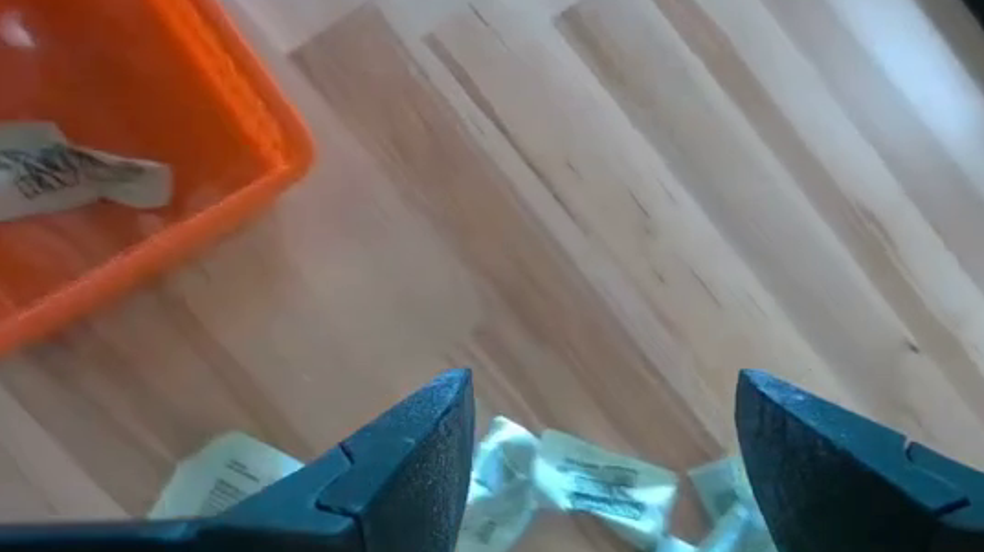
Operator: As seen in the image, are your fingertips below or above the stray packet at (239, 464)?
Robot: above
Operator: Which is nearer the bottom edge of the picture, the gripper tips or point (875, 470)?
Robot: point (875, 470)
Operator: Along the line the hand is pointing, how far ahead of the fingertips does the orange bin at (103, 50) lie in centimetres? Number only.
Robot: 11.4
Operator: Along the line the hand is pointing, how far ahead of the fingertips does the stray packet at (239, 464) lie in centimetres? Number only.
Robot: 6.5
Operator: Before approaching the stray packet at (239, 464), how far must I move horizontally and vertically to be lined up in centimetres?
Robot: left by 11.4, down by 6.5
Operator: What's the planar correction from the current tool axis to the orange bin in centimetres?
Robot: left by 16.0, up by 6.2
